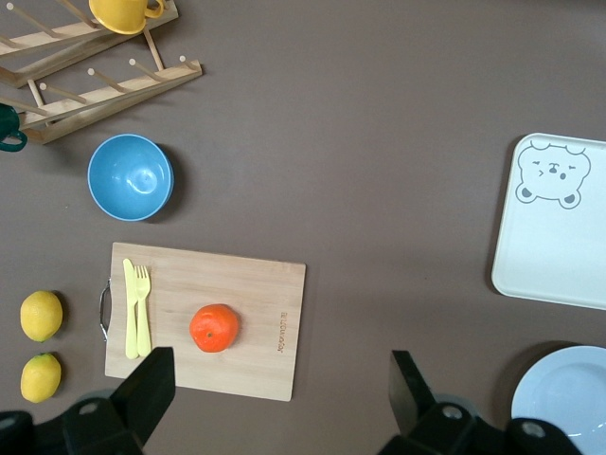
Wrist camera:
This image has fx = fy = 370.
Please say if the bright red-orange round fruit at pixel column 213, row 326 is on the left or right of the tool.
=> Left.
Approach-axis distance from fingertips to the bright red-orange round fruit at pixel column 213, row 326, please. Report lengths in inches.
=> 15.3 in.
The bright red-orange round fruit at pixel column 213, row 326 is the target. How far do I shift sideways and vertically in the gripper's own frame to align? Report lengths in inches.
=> 5.2 in left, 4.7 in down.
